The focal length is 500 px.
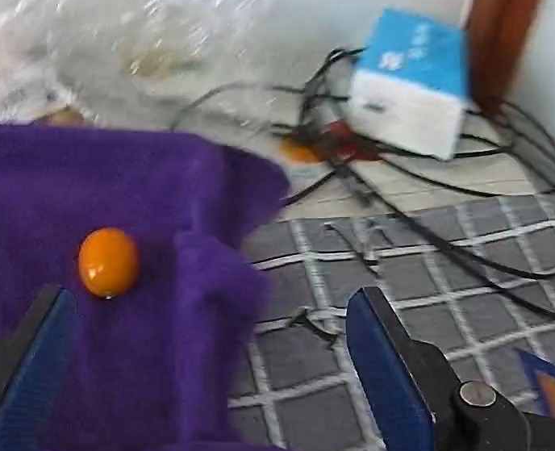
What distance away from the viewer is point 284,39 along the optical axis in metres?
0.460

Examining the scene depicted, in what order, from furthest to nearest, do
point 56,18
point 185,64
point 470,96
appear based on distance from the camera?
point 470,96 > point 185,64 > point 56,18

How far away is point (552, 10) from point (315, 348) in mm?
414

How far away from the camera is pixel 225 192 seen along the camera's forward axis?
0.939 feet

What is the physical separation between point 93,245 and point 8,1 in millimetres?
223

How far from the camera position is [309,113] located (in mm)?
394

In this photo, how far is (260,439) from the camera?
0.220 meters

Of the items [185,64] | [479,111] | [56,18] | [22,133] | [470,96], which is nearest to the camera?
[22,133]

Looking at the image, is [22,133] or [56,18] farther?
[56,18]

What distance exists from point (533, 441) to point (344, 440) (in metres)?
0.161

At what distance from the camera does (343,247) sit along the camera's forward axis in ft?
0.995

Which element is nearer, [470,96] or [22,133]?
[22,133]

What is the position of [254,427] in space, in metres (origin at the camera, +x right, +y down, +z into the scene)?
(-0.009, 0.096, 0.224)

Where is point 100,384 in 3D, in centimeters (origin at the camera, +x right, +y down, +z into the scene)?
(-8.2, 7.8, 22.0)

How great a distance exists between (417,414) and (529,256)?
295 millimetres

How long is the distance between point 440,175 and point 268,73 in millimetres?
158

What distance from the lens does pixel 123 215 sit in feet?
0.945

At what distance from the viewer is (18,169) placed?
0.289 metres

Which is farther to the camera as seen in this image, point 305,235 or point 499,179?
point 499,179

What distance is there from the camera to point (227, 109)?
365mm

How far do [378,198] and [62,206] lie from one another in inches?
8.18

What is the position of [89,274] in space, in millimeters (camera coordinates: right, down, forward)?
(-94, 27, 240)

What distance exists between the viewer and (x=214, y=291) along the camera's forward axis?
0.226m
